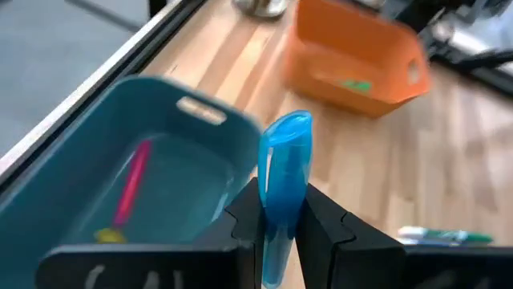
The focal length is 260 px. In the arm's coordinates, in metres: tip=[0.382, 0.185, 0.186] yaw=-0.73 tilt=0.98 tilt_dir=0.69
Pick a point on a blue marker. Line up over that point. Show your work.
Blue marker: at (287, 136)
Where the gripper would land: (228, 269)
Gap right in the image ≈ -0.012 m, ignoring height (the point only appears right of the landing spot because of the viewpoint)
Gap up in the image ≈ -0.006 m, ignoring height (the point only appears above the landing spot because of the viewpoint)
Image right, in the arm's axes = (cos(yaw), sin(yaw)) = (cos(-0.73), sin(-0.73)) = (0.745, -0.667)
Image up, in the arm's axes = (-sin(yaw), cos(yaw)) = (0.667, 0.745)
Move = gap right × image right + gap up × image up = -0.012 × (0.745, -0.667) + (-0.006) × (0.667, 0.745) = (-0.013, 0.004) m
New position = tip + move = (0.382, 0.185) + (-0.013, 0.004) = (0.369, 0.189) m
Distance to move = √((-0.013)² + 0.004²) = 0.014 m
Lined up to begin with (within 0.02 m)? 0.014 < 0.02, so yes
